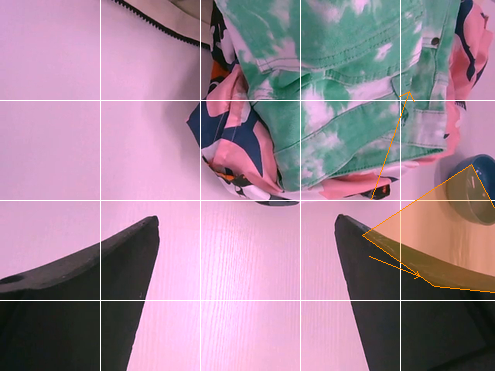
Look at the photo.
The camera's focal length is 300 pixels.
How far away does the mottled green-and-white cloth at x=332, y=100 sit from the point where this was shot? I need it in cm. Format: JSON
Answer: {"estimate_cm": 25.9}
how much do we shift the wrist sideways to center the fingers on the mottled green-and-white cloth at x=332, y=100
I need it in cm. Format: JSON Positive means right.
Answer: {"right_cm": 7.2}
